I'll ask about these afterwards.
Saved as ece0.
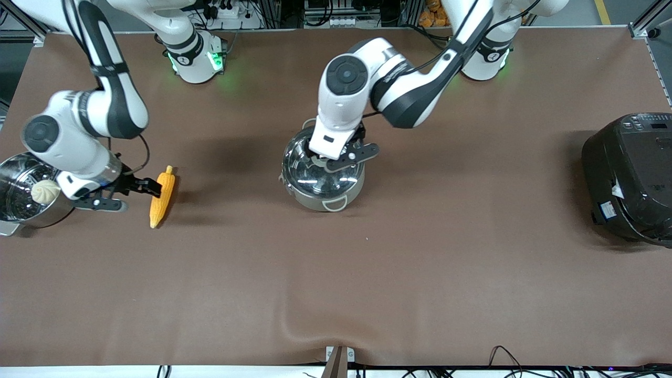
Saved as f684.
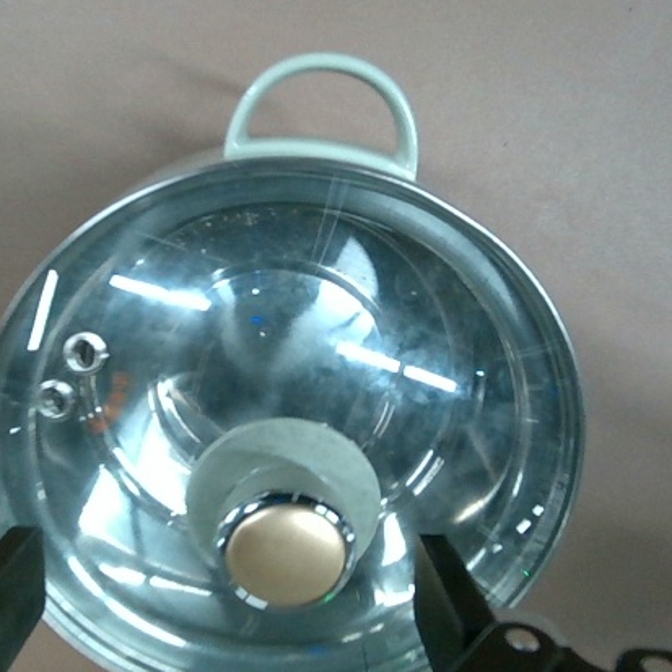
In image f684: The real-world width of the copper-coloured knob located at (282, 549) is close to 3.7 centimeters.
